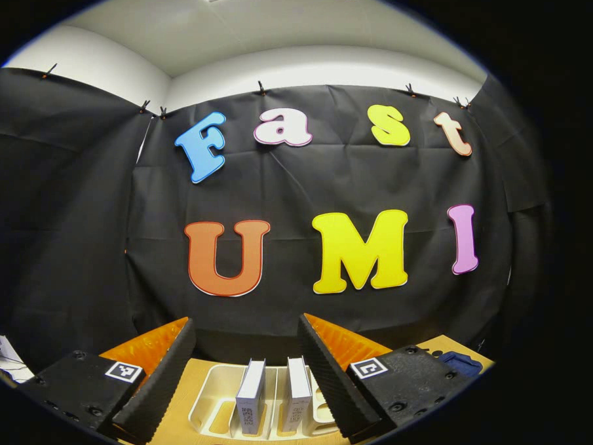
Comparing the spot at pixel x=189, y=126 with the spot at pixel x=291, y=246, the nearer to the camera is the spot at pixel x=291, y=246.
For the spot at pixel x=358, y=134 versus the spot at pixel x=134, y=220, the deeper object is the spot at pixel x=358, y=134.
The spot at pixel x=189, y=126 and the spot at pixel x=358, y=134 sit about 72.0 centimeters from each other.
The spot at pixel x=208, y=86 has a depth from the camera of 107.6 centimeters.
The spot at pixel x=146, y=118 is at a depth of 68.6 centimeters.
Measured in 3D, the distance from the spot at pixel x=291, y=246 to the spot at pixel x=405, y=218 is 42.1 centimeters.
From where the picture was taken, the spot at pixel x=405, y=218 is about 67.1 centimeters away.
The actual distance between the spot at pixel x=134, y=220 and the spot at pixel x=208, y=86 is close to 119.9 centimeters.
